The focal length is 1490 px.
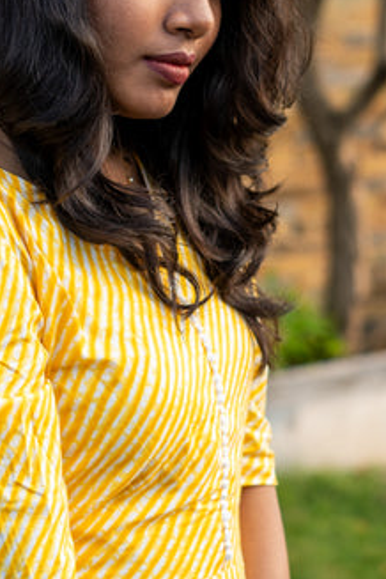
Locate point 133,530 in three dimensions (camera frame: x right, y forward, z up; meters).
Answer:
(-0.06, 1.45, -0.24)

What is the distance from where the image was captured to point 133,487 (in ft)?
4.71

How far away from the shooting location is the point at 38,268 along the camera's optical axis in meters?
1.35

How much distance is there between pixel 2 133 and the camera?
4.68 feet

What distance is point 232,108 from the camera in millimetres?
1643

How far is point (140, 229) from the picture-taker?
1437 mm

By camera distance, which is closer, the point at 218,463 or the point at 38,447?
the point at 38,447

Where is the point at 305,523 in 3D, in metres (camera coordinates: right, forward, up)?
(0.35, 4.66, -0.74)

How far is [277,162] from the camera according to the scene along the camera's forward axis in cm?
634

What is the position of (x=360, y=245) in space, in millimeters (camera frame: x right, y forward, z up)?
(681, 6108, 179)

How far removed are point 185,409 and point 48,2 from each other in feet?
1.32

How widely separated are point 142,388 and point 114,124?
326 millimetres

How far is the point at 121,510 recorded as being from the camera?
1436 mm

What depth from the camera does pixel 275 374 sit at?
535cm

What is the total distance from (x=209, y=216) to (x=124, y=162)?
114 millimetres

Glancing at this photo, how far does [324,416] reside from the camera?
17.1ft

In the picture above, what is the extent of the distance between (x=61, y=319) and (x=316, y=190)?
5176mm

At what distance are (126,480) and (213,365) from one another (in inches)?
6.4

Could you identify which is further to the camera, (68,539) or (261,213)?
(261,213)

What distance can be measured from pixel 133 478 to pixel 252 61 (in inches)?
19.2

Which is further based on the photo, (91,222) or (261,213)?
(261,213)
